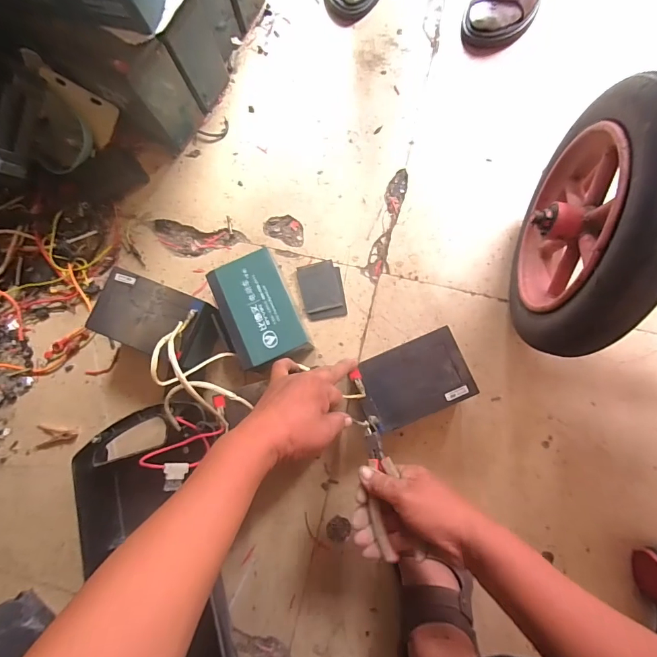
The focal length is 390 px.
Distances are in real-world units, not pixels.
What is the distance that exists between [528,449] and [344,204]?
1.570ft

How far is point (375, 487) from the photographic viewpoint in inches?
16.98

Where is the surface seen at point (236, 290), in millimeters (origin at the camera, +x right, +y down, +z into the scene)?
(-128, -53, 541)

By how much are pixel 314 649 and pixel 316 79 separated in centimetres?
91.6

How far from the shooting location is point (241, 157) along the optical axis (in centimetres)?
67.6

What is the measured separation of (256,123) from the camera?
0.68m

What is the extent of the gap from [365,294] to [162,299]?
1.002 ft

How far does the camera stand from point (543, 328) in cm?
44.2

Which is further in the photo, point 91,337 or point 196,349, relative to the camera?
point 91,337

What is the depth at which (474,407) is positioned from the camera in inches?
23.13

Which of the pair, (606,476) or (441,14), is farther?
(441,14)

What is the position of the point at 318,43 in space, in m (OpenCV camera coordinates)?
(-0.019, -0.509, 0.692)

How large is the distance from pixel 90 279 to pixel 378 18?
0.68 meters

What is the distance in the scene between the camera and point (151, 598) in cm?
25.8

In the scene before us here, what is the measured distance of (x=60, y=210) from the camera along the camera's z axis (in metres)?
0.68

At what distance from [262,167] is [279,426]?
18.76 inches

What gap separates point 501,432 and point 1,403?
798 millimetres

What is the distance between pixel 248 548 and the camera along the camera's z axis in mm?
591

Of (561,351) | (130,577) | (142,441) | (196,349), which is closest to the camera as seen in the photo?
(130,577)

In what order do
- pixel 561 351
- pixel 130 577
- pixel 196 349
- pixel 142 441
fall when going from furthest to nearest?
pixel 142 441 → pixel 196 349 → pixel 561 351 → pixel 130 577

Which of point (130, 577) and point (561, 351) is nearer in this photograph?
point (130, 577)

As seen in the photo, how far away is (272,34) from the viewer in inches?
27.60

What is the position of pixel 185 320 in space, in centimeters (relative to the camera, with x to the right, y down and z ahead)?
(-19.5, -1.1, 52.9)
